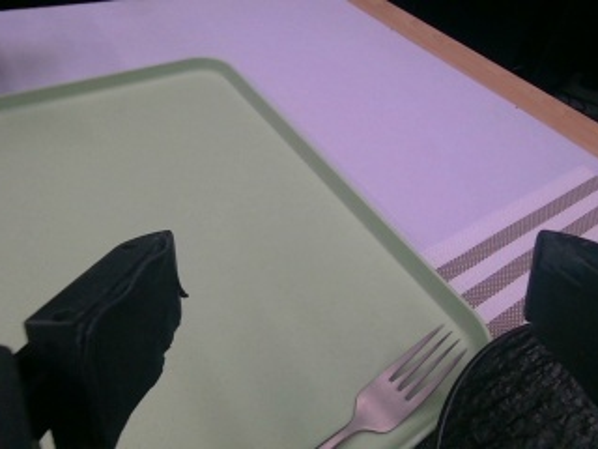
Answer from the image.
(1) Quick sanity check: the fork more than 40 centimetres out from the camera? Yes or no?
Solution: No
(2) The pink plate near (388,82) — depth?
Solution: I don't see any pink plate in this image.
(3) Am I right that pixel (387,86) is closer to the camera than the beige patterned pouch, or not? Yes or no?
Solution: This photo doesn't show any beige patterned pouch.
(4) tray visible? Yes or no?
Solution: Yes
